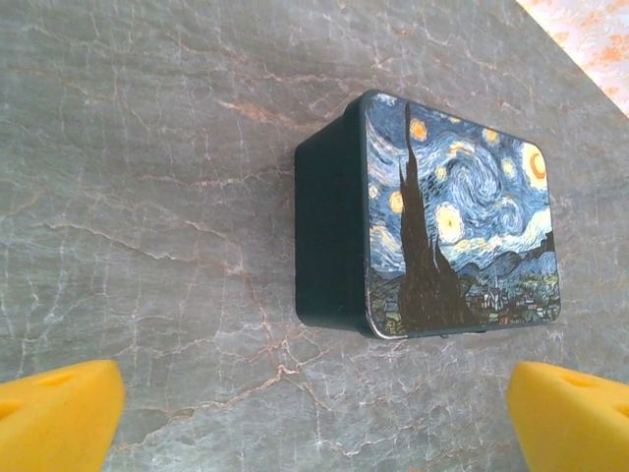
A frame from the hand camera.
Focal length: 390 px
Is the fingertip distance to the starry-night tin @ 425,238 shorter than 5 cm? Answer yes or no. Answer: No.
